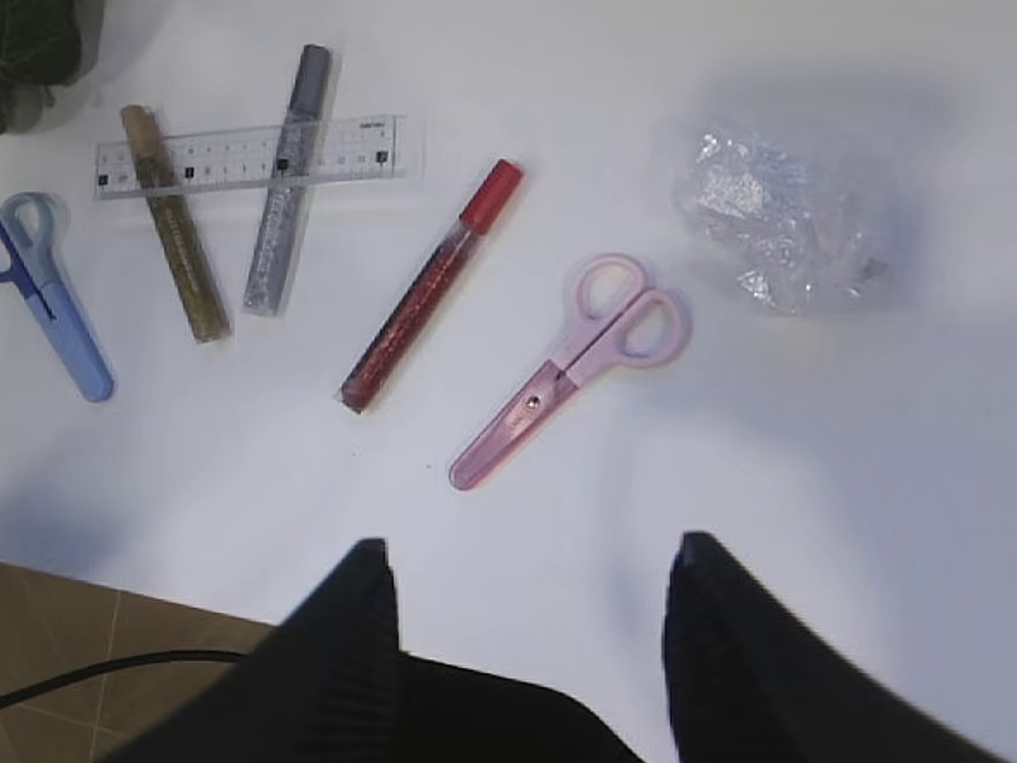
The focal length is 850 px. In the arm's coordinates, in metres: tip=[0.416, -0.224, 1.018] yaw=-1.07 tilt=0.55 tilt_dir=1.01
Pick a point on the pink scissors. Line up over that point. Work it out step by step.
Pink scissors: pixel (593, 346)
Where the gripper would land: (678, 466)
Gap right in the image ≈ -0.035 m
Gap up in the image ≈ 0.051 m
Image right, in the arm's axes = (cos(yaw), sin(yaw)) = (cos(-1.07), sin(-1.07)) = (0.480, -0.877)
Image up, in the arm's axes = (-sin(yaw), cos(yaw)) = (0.877, 0.480)
Move = gap right · image right + gap up · image up = -0.035 · (0.480, -0.877) + 0.051 · (0.877, 0.480) = (0.028, 0.055) m
Goal = tip + move = (0.416, -0.224) + (0.028, 0.055) = (0.444, -0.169) m
Length of the move = √(0.028² + 0.055²) = 0.062 m
Already lined up (within 0.02 m)? 0.062 ≥ 0.02, so no
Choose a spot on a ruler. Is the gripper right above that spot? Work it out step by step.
Ruler: pixel (375, 147)
Where the gripper would land: (678, 466)
Gap right in the image ≈ -0.134 m
Gap up in the image ≈ 0.144 m
Image right, in the arm's axes = (cos(yaw), sin(yaw)) = (cos(-1.07), sin(-1.07)) = (0.480, -0.877)
Image up, in the arm's axes = (-sin(yaw), cos(yaw)) = (0.877, 0.480)
Move = gap right · image right + gap up · image up = -0.134 · (0.480, -0.877) + 0.144 · (0.877, 0.480) = (0.062, 0.187) m
Goal = tip + move = (0.416, -0.224) + (0.062, 0.187) = (0.478, -0.037) m
Length of the move = √(0.062² + 0.187²) = 0.197 m
Lined up (within 0.02 m)? 0.197 ≥ 0.02, so no
